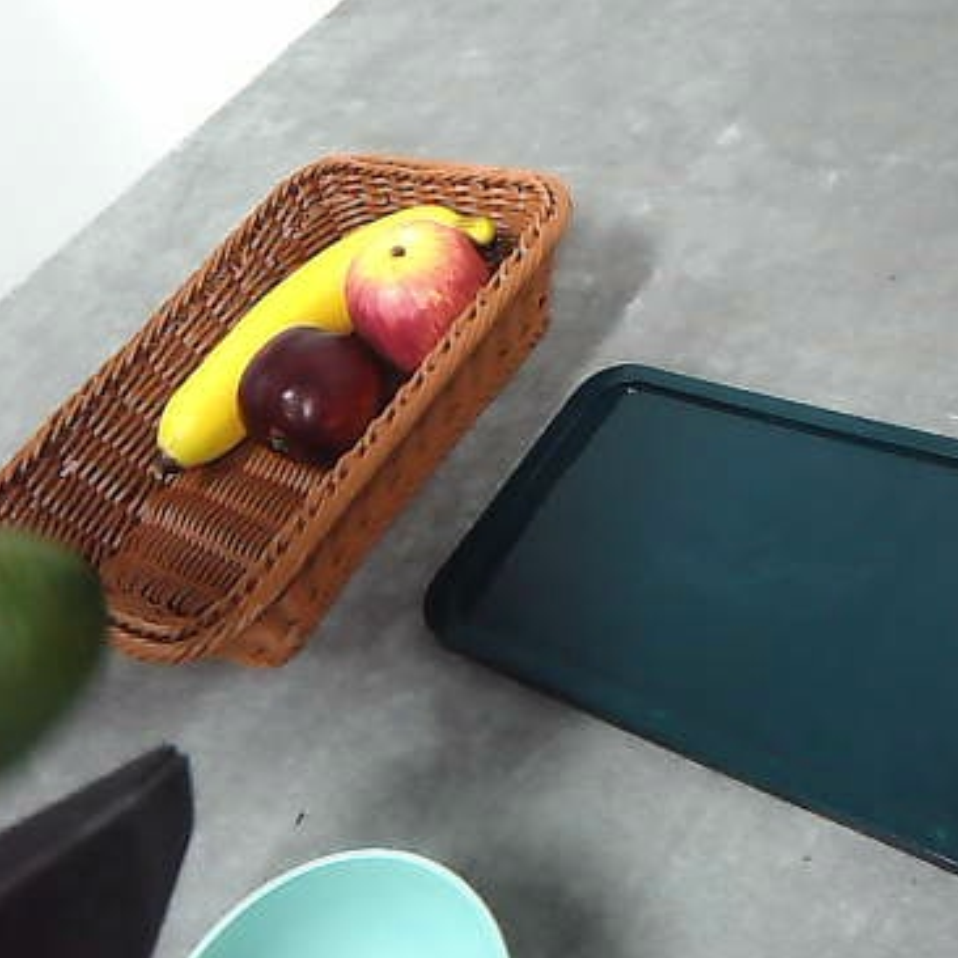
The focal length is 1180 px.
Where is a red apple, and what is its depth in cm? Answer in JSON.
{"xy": [414, 289], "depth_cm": 53.6}
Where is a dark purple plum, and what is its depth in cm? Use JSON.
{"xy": [310, 388], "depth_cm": 52.7}
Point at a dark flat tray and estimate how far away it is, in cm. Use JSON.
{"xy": [812, 605], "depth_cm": 44.7}
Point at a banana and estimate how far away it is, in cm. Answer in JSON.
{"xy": [218, 388], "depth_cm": 56.3}
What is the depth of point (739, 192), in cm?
63.5
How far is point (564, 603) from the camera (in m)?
0.483
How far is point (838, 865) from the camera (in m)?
0.385
